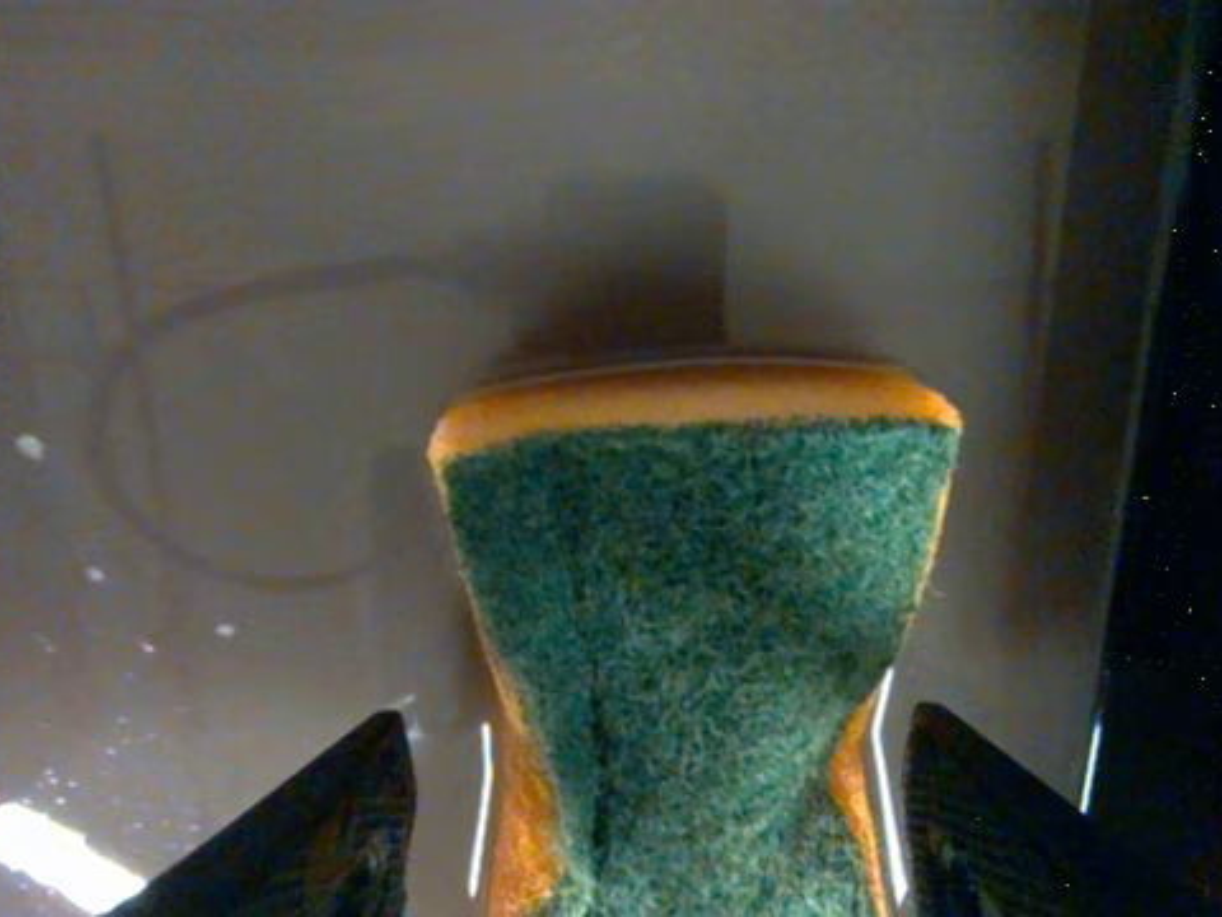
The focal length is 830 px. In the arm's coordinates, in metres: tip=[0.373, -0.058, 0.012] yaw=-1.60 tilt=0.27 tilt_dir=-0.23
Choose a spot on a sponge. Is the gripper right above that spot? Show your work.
Sponge: at (701, 612)
Where the gripper would land: (658, 753)
Error right in the picture ≈ 0.003 m
Error up in the picture ≈ 0.019 m
Picture right, in the arm's axes = (cos(yaw), sin(yaw)) = (cos(-1.60), sin(-1.60)) = (-0.029, -1.000)
Picture up, in the arm's axes = (-sin(yaw), cos(yaw)) = (1.000, -0.029)
Move = error right × picture right + error up × picture up = 0.003 × (-0.029, -1.000) + 0.019 × (1.000, -0.029) = (0.019, -0.004) m
New position = tip + move = (0.373, -0.058) + (0.019, -0.004) = (0.392, -0.062) m
Distance to move = √(0.019² + (-0.004)²) = 0.019 m
Lined up (within 0.02 m)? 0.019 < 0.02, so yes
